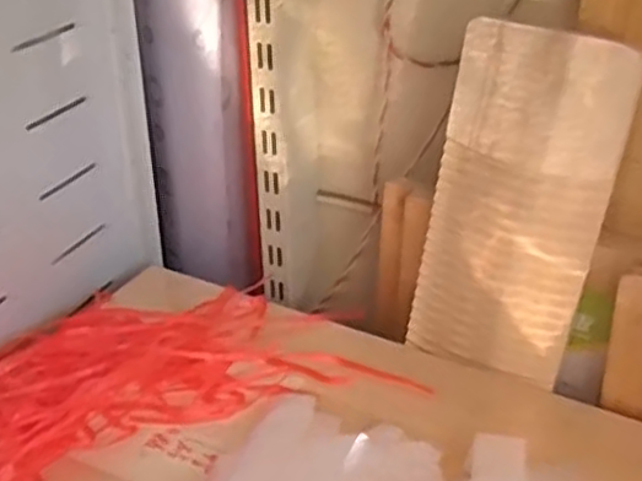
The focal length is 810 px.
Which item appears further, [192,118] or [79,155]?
[192,118]

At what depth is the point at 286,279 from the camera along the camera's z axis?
0.984 meters

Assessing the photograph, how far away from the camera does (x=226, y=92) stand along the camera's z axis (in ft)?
2.970

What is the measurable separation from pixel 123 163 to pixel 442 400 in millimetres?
452

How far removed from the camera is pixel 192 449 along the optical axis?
0.716m

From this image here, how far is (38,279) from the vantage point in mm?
867

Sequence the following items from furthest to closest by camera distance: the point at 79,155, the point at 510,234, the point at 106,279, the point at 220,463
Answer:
the point at 106,279 → the point at 79,155 → the point at 510,234 → the point at 220,463

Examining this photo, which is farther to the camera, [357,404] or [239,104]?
[239,104]

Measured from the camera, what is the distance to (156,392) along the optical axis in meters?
0.756

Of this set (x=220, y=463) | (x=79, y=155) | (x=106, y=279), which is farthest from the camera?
(x=106, y=279)

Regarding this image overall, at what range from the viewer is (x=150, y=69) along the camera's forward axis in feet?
3.033

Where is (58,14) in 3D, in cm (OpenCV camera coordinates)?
(-25.7, -22.2, 79.3)

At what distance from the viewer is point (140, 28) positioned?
2.929 feet

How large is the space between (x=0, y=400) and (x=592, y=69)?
59.1cm

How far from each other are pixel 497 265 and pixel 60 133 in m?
0.464

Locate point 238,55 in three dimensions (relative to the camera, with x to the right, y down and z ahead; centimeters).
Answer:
(-8.9, -20.0, 87.5)

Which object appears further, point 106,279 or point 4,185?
point 106,279

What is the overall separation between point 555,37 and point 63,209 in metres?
0.532

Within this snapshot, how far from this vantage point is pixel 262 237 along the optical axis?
95.6 cm

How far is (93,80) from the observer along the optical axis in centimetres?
86.2

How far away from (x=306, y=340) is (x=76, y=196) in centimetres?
29.6

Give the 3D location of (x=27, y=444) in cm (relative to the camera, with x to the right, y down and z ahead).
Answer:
(-24.9, 17.4, 69.6)

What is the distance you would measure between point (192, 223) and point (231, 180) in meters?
0.102
